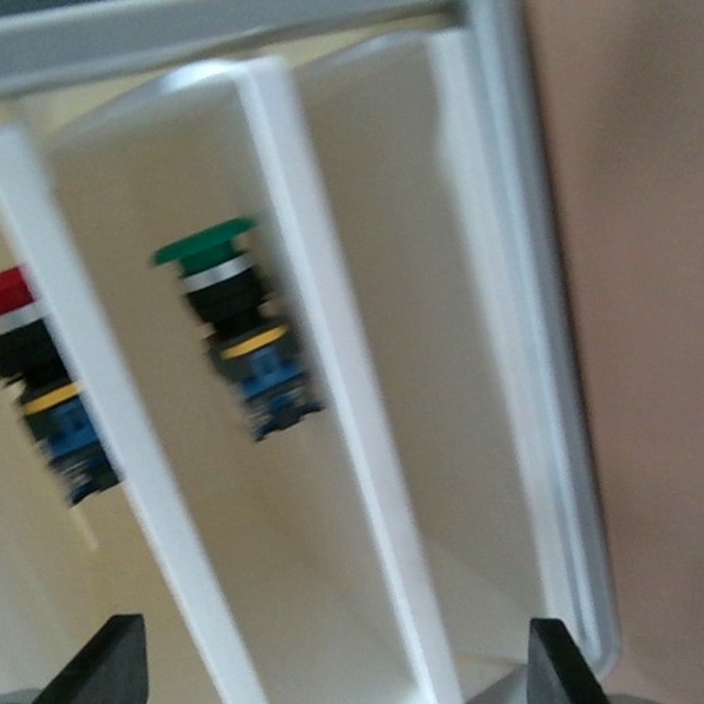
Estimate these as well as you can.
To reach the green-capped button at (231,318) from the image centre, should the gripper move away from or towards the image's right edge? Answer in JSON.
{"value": "away from"}

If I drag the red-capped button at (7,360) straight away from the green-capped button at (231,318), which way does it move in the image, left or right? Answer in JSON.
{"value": "left"}

